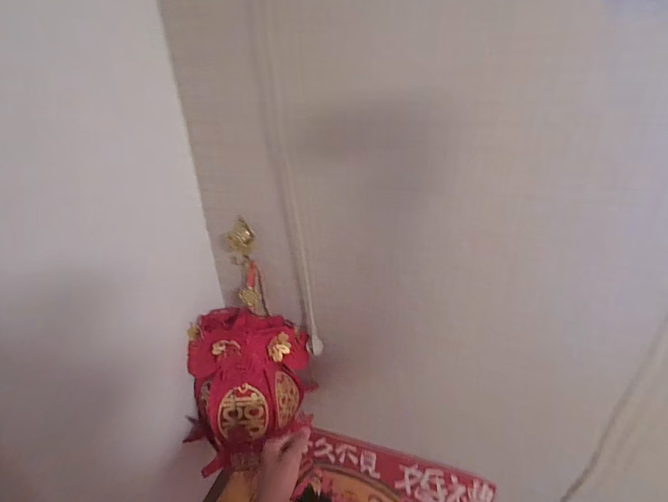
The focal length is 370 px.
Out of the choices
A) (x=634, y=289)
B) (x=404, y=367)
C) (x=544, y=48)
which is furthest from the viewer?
(x=404, y=367)

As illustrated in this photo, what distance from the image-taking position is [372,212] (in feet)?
2.271

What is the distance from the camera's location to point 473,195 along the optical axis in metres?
0.634

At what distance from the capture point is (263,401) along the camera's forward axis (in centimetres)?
76.9

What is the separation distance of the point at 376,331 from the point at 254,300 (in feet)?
0.938

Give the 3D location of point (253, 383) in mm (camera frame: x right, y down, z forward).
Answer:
(-167, 275, 765)

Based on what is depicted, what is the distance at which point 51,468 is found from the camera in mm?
608

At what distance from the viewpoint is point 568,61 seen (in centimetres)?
51.7

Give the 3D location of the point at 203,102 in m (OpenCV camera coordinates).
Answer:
(-0.254, -0.289, 0.715)

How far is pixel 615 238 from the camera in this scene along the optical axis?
1.900 ft

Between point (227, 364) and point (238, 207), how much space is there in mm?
329

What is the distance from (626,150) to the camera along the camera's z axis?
53.7cm

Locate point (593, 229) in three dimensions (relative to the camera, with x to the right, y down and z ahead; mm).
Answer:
(413, -34, 585)

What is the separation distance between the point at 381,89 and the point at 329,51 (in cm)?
10.1

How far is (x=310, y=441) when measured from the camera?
1.041 meters

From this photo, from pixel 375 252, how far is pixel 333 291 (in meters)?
0.130

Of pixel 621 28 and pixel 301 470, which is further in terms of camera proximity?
pixel 301 470

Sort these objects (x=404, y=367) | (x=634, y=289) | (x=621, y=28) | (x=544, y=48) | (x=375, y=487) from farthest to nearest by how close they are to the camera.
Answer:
1. (x=375, y=487)
2. (x=404, y=367)
3. (x=634, y=289)
4. (x=544, y=48)
5. (x=621, y=28)

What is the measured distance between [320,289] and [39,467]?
0.550 metres

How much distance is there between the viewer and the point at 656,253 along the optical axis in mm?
562

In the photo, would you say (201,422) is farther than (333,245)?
Yes

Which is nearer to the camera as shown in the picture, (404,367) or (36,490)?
(36,490)

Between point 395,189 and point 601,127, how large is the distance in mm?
315
